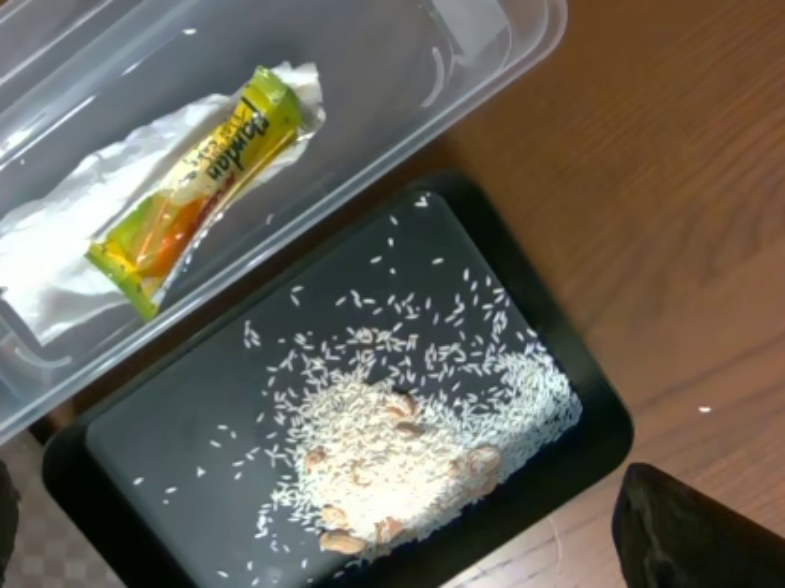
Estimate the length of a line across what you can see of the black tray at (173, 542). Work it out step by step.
Physical span ≈ 29.6 cm
Edges: (128, 584), (551, 300)
Span in the image = √((551 − 128)² + (584 − 300)²) = 509 px
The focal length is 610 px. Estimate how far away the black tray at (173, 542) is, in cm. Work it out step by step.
Depth = focal length × physical span ÷ span in the image = 610 × 29.6 ÷ 509 = 35.5 cm
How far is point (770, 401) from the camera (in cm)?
35.7
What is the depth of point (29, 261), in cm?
31.3
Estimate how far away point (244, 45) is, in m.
0.322
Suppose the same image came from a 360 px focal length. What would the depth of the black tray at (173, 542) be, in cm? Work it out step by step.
Depth = focal length × physical span ÷ span in the image = 360 × 29.6 ÷ 509 = 20.9 cm
